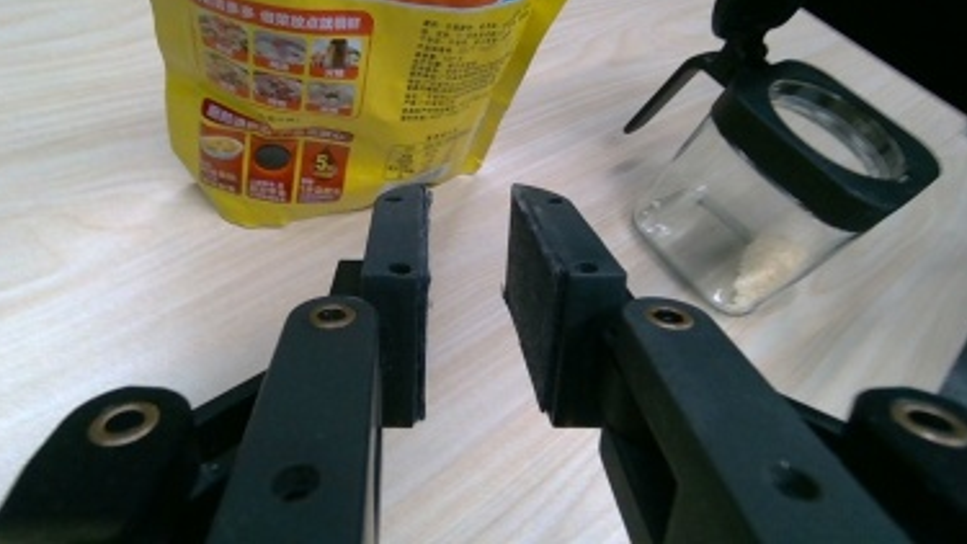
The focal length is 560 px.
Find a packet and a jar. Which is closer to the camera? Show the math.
Packet: at (349, 34), depth: about 16.1 cm
Jar: at (798, 166), depth: about 20.1 cm
Depths: 16.1 < 20.1
Answer: packet
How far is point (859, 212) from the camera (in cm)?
19.9
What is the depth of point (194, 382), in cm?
17.7
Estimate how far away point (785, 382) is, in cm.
24.1
